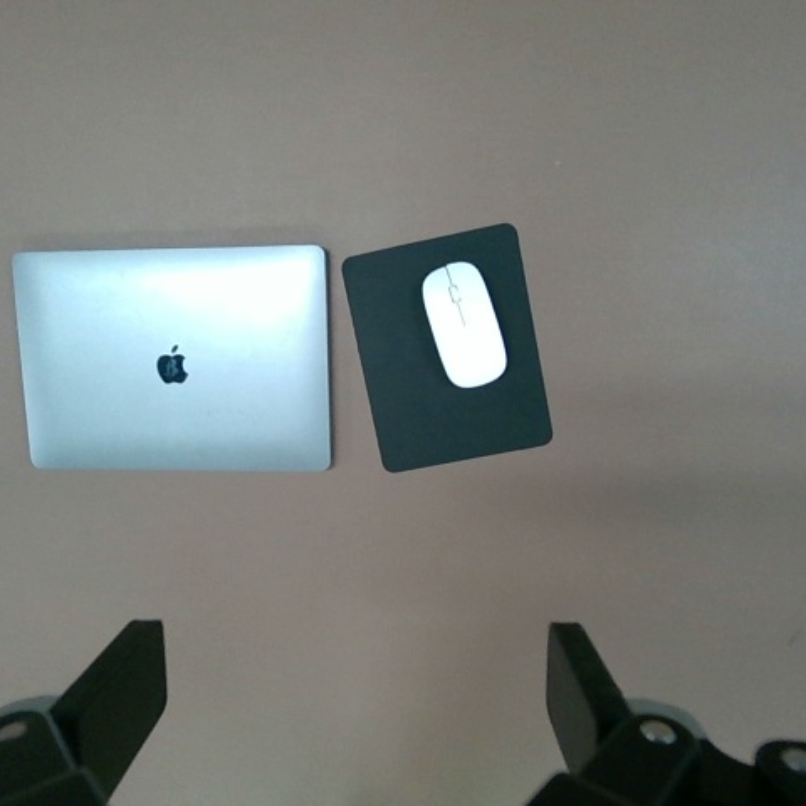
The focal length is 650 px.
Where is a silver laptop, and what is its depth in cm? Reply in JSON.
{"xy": [173, 360], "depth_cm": 62.3}
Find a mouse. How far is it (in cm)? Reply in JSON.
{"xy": [460, 311], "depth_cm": 58.2}
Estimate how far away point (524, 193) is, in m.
0.587
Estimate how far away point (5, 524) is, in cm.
66.8
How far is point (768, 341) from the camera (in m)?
0.591
